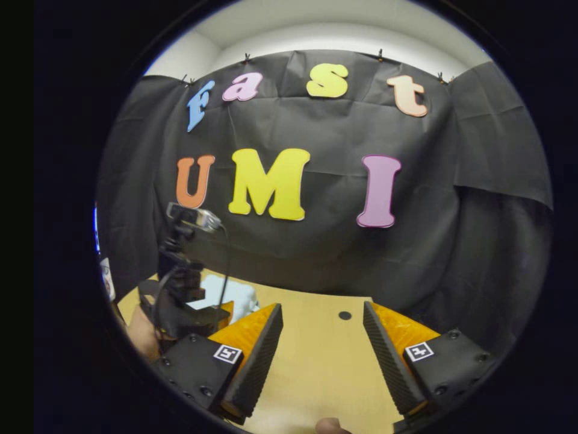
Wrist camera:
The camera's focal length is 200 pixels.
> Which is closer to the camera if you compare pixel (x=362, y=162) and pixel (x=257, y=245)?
pixel (x=362, y=162)
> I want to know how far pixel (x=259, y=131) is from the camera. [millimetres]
801
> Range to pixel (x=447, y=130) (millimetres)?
659
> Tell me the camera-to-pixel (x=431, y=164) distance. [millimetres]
697
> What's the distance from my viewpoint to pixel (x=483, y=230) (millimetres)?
568
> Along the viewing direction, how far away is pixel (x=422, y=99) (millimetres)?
625
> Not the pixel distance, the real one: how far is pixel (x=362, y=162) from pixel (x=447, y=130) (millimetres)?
544
